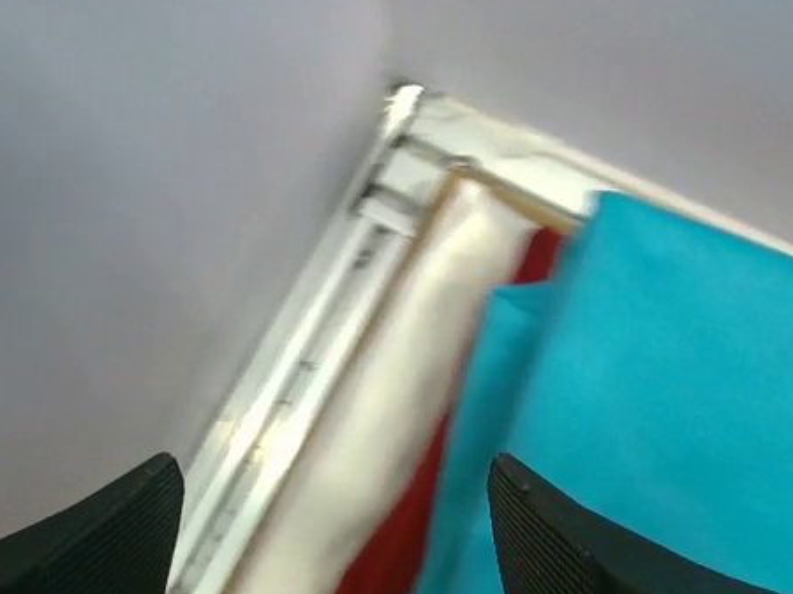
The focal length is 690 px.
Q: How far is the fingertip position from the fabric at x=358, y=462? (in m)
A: Around 0.117 meters, I'd say.
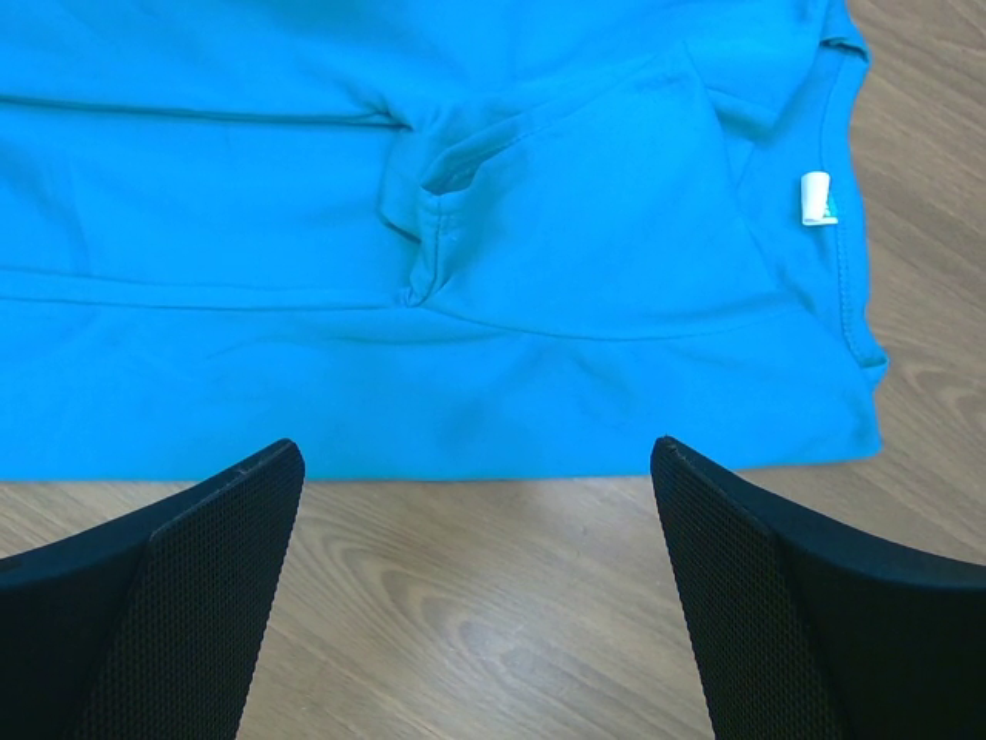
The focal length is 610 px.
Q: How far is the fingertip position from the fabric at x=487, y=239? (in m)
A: Around 0.148 meters, I'd say.
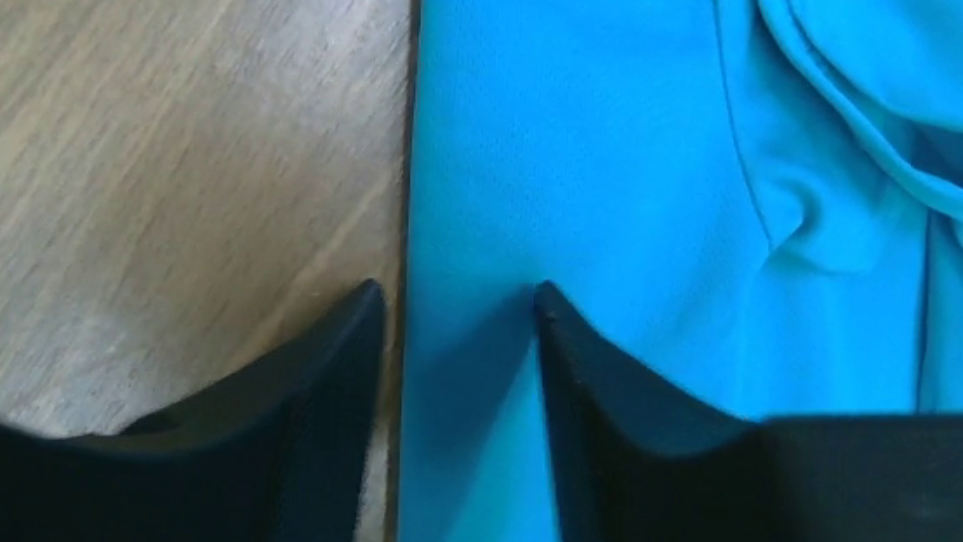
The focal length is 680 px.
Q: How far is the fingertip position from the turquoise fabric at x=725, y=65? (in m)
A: Around 0.090 meters, I'd say.
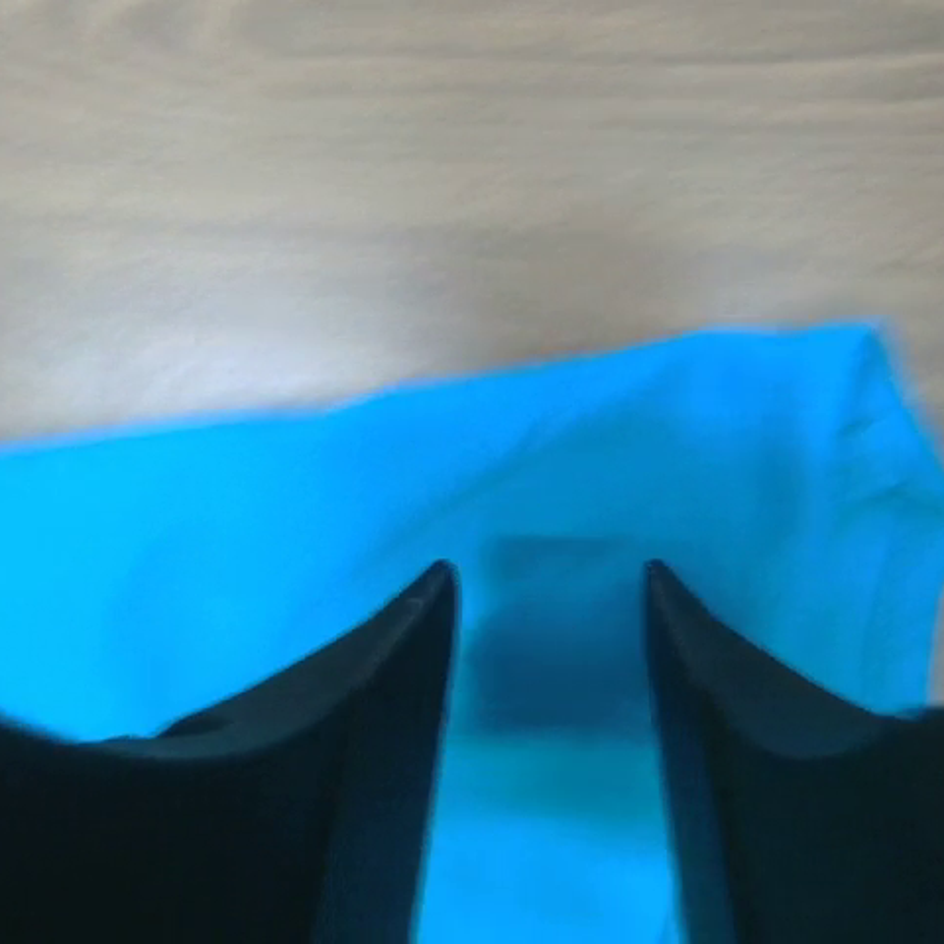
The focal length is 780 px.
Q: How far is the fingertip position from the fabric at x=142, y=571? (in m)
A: Around 0.093 meters, I'd say.
